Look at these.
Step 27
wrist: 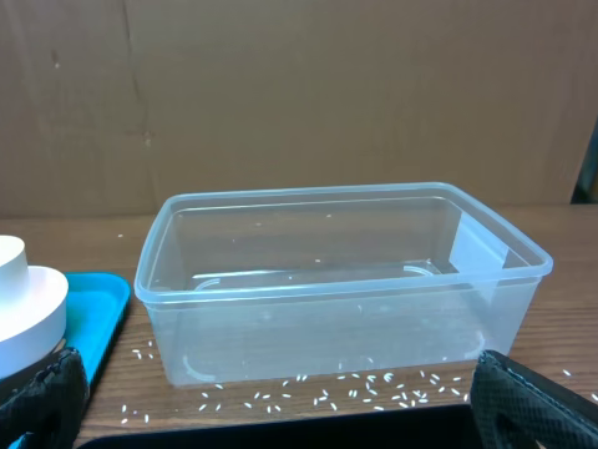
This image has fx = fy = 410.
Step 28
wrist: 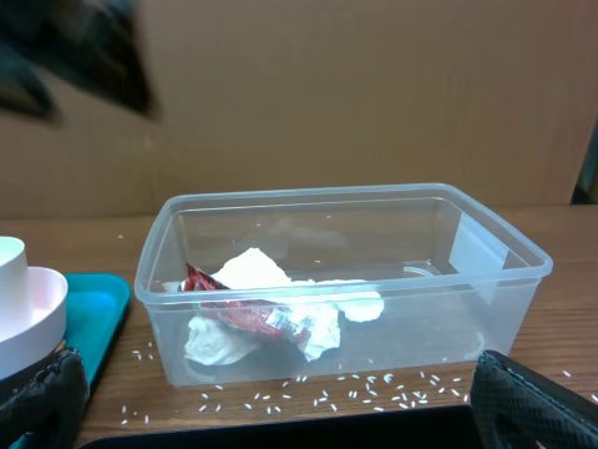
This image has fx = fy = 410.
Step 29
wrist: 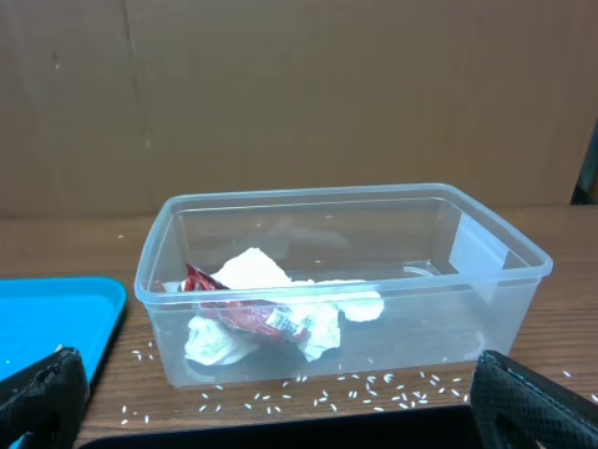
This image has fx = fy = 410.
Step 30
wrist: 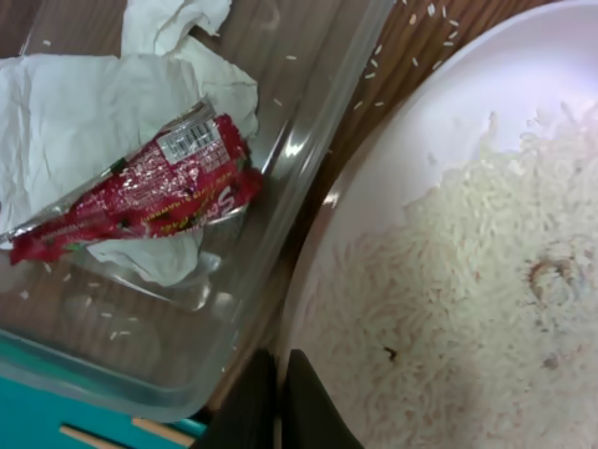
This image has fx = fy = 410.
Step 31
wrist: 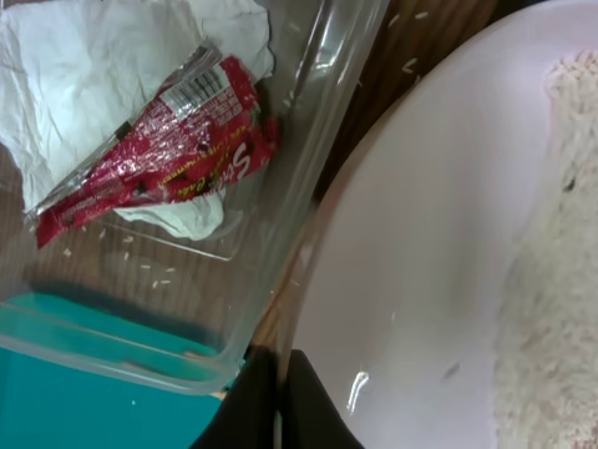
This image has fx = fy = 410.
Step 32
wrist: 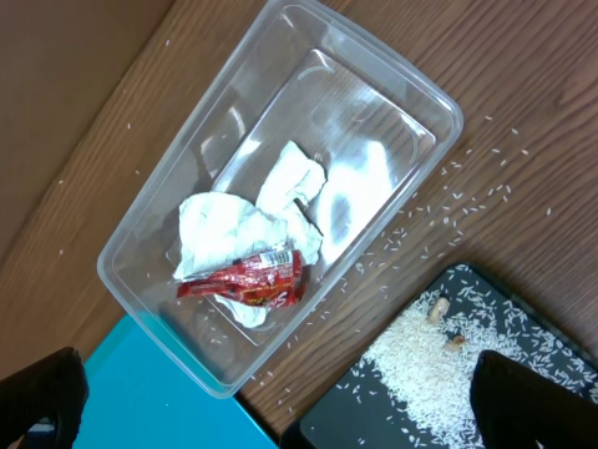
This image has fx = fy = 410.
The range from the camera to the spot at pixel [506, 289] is 0.38 m.
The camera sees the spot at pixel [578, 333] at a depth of 0.37 m.
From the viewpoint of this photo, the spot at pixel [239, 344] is 0.46 m away.
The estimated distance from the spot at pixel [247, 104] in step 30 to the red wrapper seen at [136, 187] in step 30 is 0.08 m.
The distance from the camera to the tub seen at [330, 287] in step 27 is 0.29 m.
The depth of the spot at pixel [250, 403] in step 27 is 0.31 m.
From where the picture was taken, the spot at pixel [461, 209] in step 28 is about 0.44 m away.
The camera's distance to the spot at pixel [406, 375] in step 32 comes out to 0.40 m.
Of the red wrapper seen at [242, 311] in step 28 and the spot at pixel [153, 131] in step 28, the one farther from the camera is the spot at pixel [153, 131] in step 28.
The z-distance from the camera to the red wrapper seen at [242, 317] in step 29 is 0.29 m.
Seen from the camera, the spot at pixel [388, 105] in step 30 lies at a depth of 0.26 m.
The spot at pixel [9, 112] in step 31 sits 0.20 m from the camera.
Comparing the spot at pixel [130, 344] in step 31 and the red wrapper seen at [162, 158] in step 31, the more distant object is the spot at pixel [130, 344] in step 31.
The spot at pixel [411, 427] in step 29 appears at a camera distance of 0.26 m.
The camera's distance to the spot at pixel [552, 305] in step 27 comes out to 0.43 m.
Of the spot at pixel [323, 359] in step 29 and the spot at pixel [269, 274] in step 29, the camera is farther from the spot at pixel [269, 274] in step 29.
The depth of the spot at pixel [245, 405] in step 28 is 0.31 m.
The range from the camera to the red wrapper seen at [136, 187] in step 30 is 0.22 m.
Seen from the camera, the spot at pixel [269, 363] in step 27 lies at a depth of 0.32 m.
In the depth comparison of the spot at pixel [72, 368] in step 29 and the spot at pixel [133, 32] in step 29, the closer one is the spot at pixel [72, 368] in step 29.
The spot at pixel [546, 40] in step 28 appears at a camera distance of 0.57 m.
